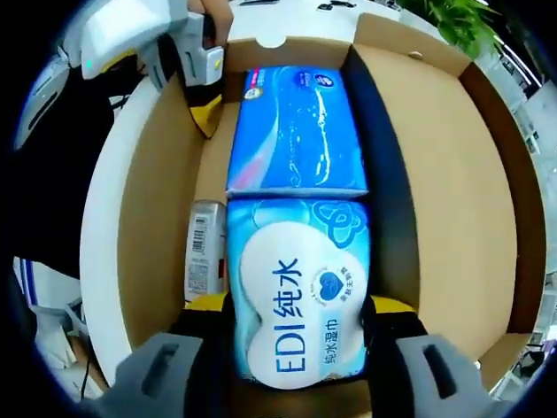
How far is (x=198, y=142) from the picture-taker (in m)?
0.175

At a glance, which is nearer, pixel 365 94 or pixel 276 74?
pixel 365 94

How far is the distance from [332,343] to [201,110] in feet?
0.681

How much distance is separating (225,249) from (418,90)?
20.0 cm

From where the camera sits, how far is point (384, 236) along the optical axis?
9.8 cm

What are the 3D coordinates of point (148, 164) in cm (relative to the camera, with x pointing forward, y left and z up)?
(10.2, 8.8, 3.0)

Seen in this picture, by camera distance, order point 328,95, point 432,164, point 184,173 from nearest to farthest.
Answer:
point 432,164 → point 328,95 → point 184,173

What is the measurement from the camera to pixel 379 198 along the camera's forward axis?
0.106m

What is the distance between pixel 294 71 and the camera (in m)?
0.139

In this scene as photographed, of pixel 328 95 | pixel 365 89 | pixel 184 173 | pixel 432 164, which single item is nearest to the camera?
pixel 432 164

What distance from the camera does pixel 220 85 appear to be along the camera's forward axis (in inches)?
5.46

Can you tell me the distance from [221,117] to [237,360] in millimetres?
236

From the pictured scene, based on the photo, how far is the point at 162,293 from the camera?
11.1 cm

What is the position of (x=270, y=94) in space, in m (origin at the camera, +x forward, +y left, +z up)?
(0.131, 0.008, 0.093)

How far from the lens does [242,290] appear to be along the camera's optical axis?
100 mm

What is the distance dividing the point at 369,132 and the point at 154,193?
0.157 metres

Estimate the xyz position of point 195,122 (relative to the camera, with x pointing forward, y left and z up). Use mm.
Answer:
(161, 85, 86)

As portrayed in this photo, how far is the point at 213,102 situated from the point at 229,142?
0.164 feet

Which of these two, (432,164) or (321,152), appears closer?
(432,164)

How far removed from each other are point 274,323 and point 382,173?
10.9 centimetres

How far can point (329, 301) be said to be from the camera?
3.61 inches

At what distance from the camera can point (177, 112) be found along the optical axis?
0.127 meters
